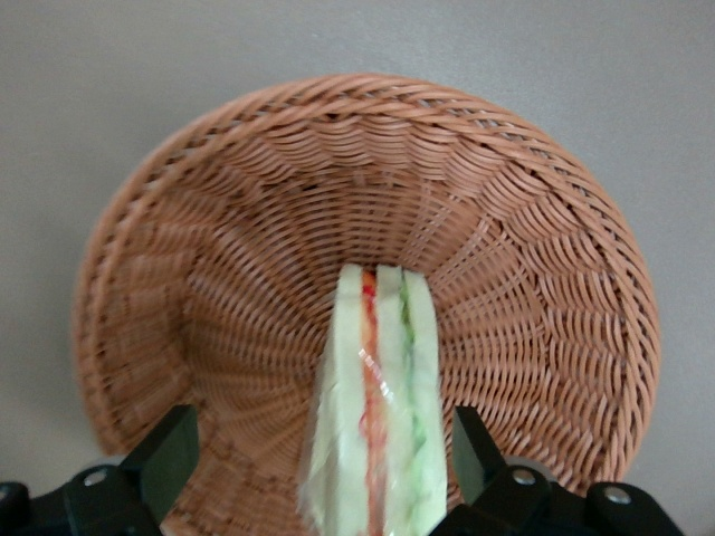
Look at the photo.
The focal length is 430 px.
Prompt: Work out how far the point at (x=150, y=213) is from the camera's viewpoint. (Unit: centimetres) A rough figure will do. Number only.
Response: 21

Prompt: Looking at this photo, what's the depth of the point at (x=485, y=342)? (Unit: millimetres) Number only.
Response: 253

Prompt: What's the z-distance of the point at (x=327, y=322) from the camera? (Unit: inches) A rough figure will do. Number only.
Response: 10

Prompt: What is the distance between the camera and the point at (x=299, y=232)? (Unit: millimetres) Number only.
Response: 244

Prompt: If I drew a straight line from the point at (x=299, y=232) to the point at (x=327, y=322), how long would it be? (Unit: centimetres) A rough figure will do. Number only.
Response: 5

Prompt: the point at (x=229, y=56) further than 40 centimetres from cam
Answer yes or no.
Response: No.

